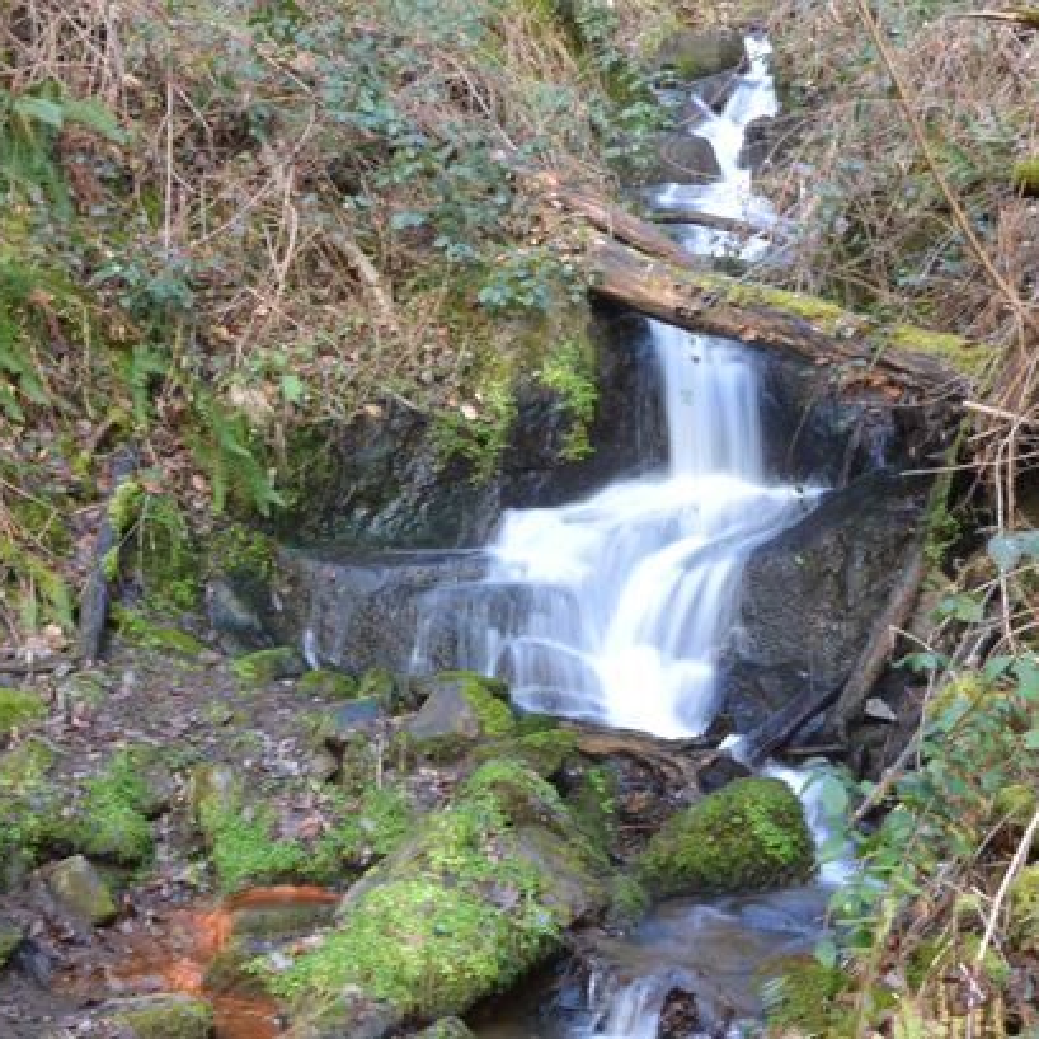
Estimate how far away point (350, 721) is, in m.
6.586
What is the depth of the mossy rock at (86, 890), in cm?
538.3
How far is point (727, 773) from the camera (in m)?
6.879
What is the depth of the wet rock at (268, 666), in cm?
709.2
